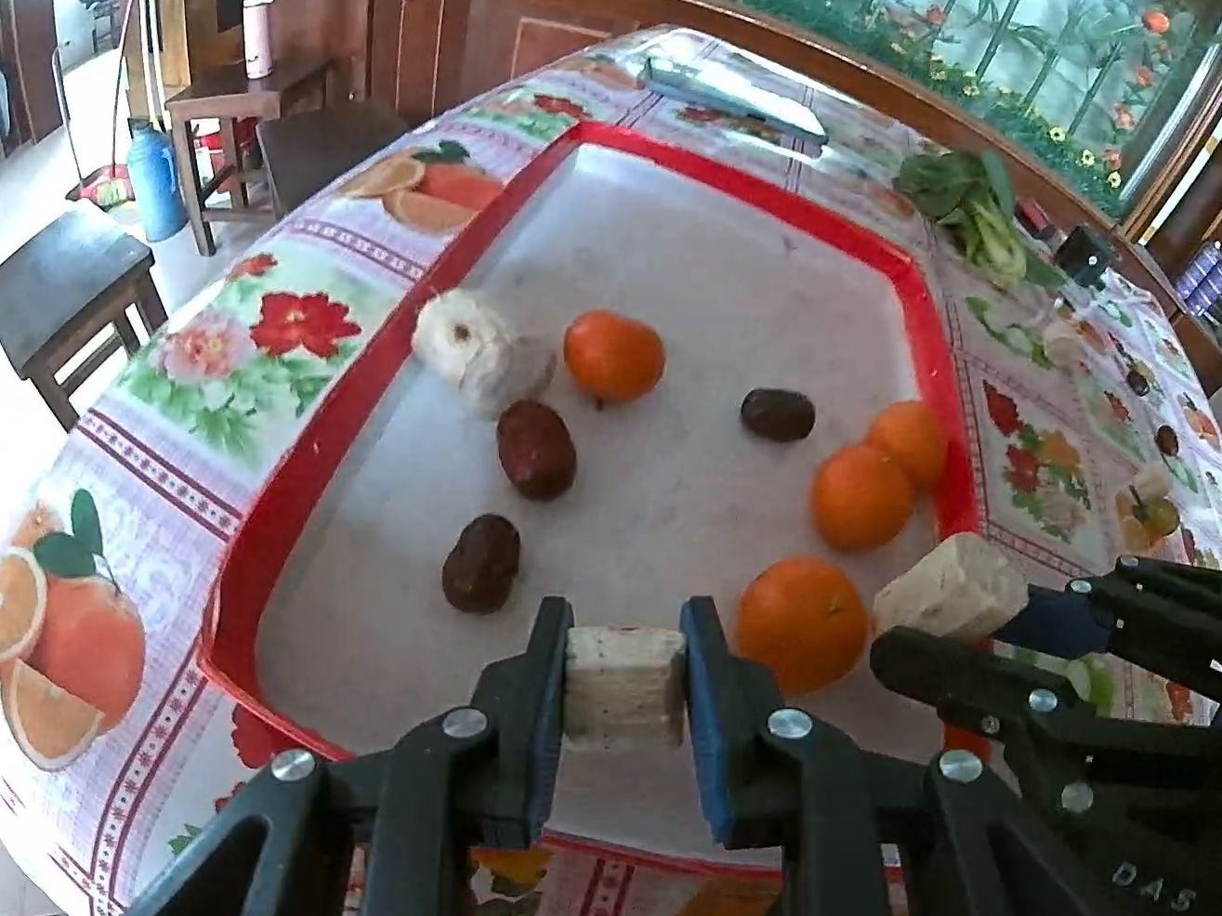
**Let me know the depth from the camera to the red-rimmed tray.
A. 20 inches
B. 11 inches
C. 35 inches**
B.

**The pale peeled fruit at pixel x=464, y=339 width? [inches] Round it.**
1 inch

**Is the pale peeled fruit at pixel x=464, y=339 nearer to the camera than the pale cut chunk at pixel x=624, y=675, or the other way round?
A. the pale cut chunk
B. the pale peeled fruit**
A.

